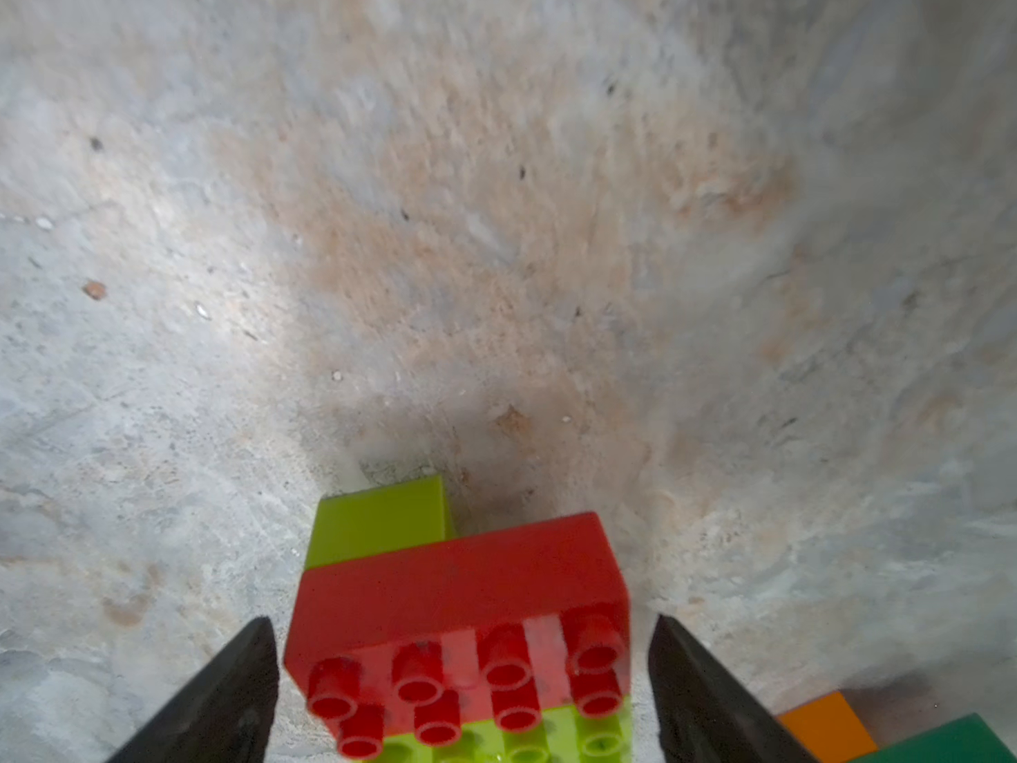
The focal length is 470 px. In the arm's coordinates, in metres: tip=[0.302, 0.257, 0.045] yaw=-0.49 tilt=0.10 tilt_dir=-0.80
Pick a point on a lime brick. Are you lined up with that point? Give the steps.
Lime brick: pixel (378, 520)
Spot straight below the gripper: (459, 636)
Offset right in the image ≈ -0.017 m
Offset up in the image ≈ 0.011 m
Image right, in the arm's axes = (cos(yaw), sin(yaw)) = (cos(-0.49), sin(-0.49)) = (0.882, -0.471)
Image up, in the arm's axes = (-sin(yaw), cos(yaw)) = (0.471, 0.882)
Move = offset right · image right + offset up · image up = -0.017 · (0.882, -0.471) + 0.011 · (0.471, 0.882) = (-0.010, 0.018) m
Target = tip + move = (0.302, 0.257) + (-0.010, 0.018) = (0.292, 0.275) m
Length of the move = √((-0.010)² + 0.018²) = 0.021 m
Lined up (within 0.02 m)? 0.021 ≥ 0.02, so no
